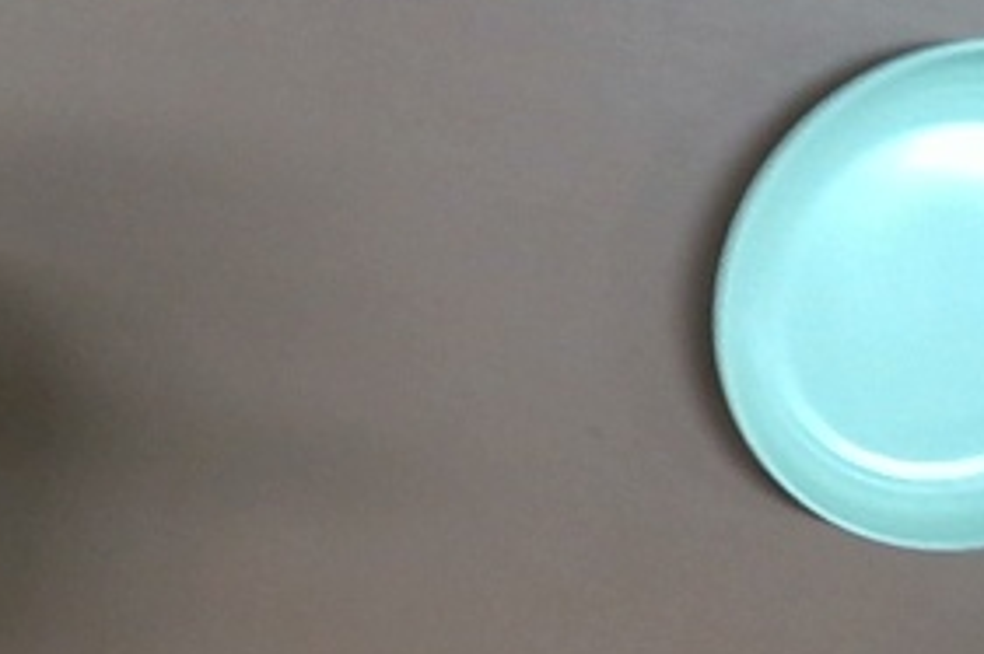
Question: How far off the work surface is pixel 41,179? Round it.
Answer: Approximately 0 centimeters.

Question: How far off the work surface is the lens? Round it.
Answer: Approximately 53 centimeters.

